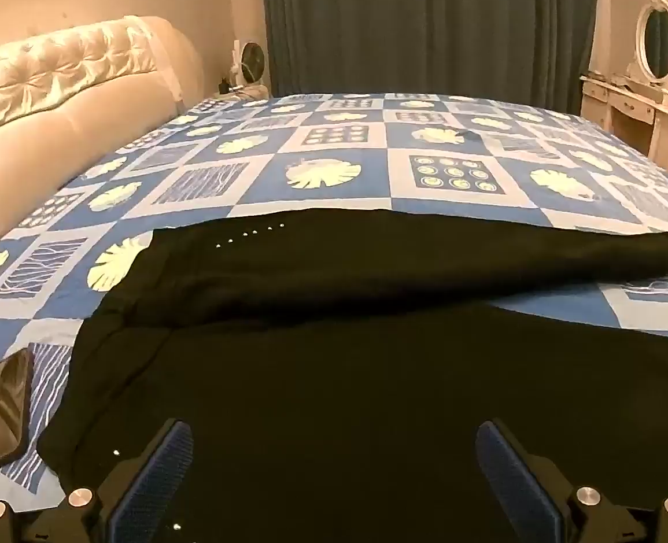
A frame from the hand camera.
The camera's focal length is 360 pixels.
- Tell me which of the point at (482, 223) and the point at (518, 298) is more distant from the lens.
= point at (482, 223)
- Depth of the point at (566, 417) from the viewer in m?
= 0.193
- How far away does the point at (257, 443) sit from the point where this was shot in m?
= 0.199
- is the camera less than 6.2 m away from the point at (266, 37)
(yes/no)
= yes
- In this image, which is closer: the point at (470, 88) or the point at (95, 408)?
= point at (95, 408)
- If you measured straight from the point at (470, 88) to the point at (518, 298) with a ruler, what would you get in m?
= 2.938
